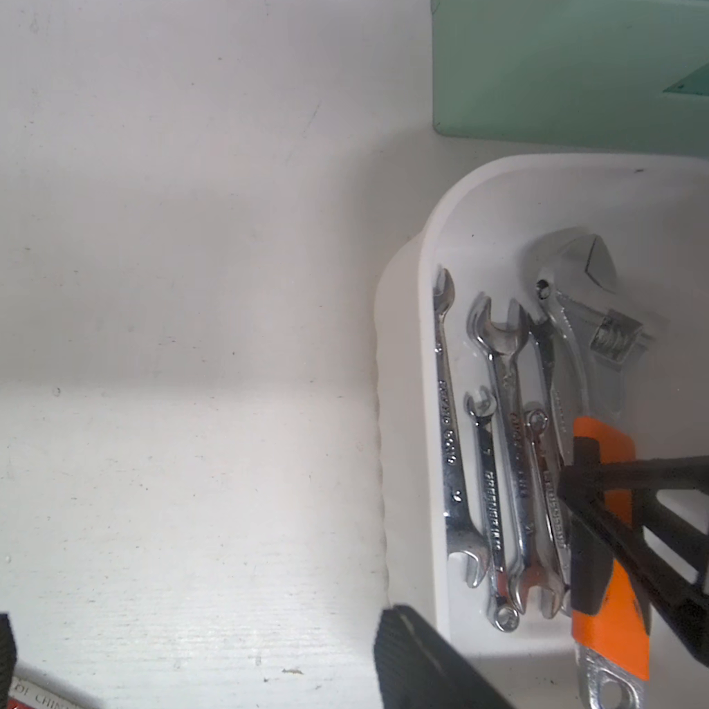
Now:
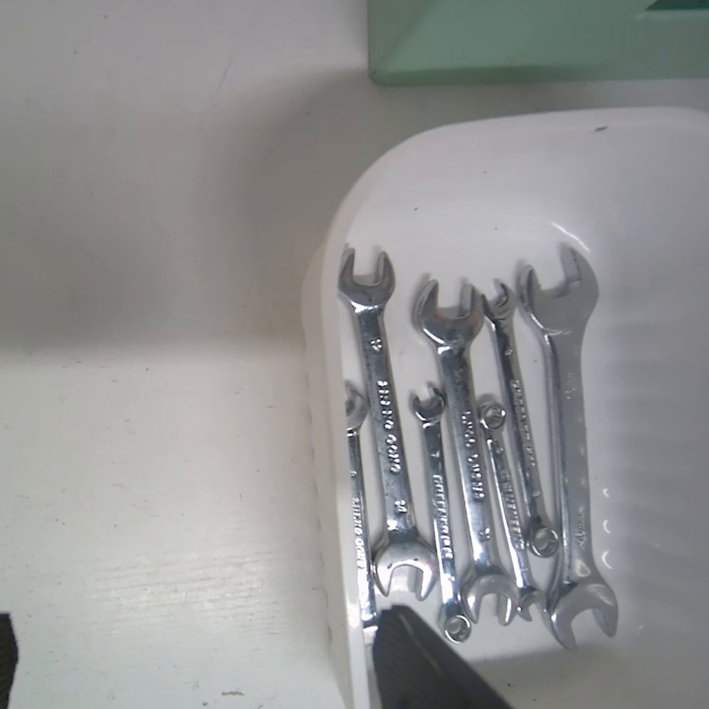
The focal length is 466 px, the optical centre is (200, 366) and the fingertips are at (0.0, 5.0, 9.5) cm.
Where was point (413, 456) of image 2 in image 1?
[467, 451]
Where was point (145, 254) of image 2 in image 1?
[239, 255]
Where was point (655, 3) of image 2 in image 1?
[670, 88]
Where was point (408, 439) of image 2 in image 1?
[463, 435]
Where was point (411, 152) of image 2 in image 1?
[486, 177]
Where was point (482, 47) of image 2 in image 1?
[531, 110]
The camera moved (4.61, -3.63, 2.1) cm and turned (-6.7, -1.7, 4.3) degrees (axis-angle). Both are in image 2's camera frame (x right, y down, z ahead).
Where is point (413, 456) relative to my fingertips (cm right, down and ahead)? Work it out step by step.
In image 1: (467, 451)
Lens distortion: small
Without the rotation = (467, 451) rotated by (6.7, 1.7, -4.3) degrees = (486, 376)
Shift in y = 376 − 456 = -80 px
Pixels from centre = 376 − 366 = 10 px
Depth = (focal length × move down − pixels from centre × move ahead) ÷ shift = (466 × (-3.63) − 10 × 2.1) ÷ (-80) = (-1691.58 − 21) ÷ (-80) = -1712.58 ÷ (-80) = 21.4 cm
Right of the camera ≈ 9.8 cm
Down from the camera ≈ 3.9 cm
From the fingertips = (right, down, depth) − fingertips = (9.8, 3.9, 21.4) − (0.0, 5.0, 9.5) = (9.8, -1.1, 11.9) cm
Between the fingers? no
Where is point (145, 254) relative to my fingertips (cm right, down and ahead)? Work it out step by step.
In image 1: (239, 255)
Lens distortion: small
Without the rotation = (239, 255) rotated by (6.7, 1.7, -4.3) degrees = (244, 192)
Shift in x = 244 − 145 = 99 px
Pixels from centre = 244 − 200 = 44 px
Depth = (focal length × move right − pixels from centre × move ahead) ÷ shift = (466 × 4.61 − 44 × 2.1) ÷ 99 = (2148.26 − 92.4) ÷ 99 = 2055.86 ÷ 99 = 20.8 cm
Right of the camera ≈ -2.4 cm
Down from the camera ≈ -4.7 cm
From the fingertips = (right, down, depth) − fingertips = (-2.4, -4.7, 20.8) − (0.0, 5.0, 9.5) = (-2.4, -9.7, 11.3) cm
Between the fingers? no
